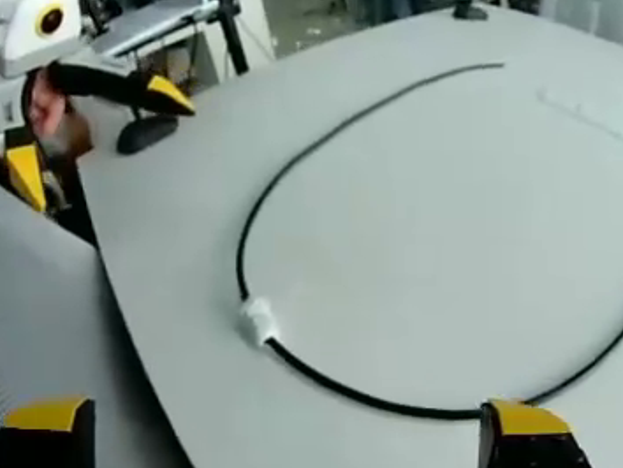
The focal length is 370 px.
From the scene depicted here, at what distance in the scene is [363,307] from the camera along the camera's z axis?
255 millimetres

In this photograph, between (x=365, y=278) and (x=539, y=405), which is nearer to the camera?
(x=539, y=405)

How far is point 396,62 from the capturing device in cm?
58.0

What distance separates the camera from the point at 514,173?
1.092 ft

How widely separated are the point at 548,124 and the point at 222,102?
48.1cm

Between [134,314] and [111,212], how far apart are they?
0.555 ft

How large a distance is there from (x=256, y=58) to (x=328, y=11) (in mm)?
2637

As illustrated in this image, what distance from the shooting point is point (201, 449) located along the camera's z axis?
192 mm

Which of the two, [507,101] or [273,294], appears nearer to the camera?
[273,294]

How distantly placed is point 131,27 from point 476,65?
647 mm

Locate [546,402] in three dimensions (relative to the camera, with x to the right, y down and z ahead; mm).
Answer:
(147, 103, 179)

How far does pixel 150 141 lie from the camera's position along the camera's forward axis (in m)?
0.492

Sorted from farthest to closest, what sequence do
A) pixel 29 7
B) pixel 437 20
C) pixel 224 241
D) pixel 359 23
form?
pixel 359 23 > pixel 437 20 > pixel 224 241 > pixel 29 7

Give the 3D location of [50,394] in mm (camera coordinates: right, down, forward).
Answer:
(-173, 112, 189)

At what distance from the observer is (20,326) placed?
20.8 cm

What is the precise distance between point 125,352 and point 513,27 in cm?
100.1

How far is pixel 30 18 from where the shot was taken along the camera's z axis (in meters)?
0.173

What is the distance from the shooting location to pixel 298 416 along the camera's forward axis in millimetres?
204

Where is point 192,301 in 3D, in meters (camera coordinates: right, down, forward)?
(-0.093, 0.054, 0.279)

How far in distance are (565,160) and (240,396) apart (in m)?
0.391

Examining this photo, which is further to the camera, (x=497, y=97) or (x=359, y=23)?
(x=359, y=23)

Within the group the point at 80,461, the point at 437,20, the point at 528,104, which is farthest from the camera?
the point at 437,20

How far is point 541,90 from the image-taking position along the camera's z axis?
459 mm
